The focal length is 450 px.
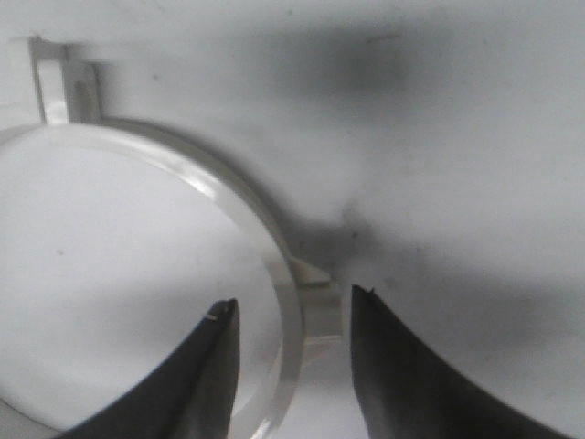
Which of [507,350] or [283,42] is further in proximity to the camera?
[507,350]

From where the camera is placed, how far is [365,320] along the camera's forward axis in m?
0.099

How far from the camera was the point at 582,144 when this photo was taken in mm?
138

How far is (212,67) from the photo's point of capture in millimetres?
132

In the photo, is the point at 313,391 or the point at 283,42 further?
the point at 313,391

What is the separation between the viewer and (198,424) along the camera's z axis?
0.235ft

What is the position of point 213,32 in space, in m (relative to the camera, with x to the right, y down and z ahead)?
(-0.022, -0.051, 0.130)

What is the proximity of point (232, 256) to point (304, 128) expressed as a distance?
0.152 feet

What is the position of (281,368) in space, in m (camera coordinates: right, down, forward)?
(-0.002, 0.047, 0.134)

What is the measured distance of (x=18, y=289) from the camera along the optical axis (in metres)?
0.145

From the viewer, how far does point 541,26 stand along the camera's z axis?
0.131 meters

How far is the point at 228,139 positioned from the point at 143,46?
3.5cm

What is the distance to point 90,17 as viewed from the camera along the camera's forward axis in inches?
5.04

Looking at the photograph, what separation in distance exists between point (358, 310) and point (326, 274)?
0.089 ft

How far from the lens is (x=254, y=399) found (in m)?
0.149

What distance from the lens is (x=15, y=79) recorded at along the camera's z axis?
0.118m

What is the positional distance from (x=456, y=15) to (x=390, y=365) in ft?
0.333

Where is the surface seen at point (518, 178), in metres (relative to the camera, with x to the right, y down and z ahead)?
(0.071, -0.009, 0.140)

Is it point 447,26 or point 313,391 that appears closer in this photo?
point 447,26

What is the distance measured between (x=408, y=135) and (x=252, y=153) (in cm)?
4.8

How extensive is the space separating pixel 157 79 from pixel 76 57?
0.077 ft
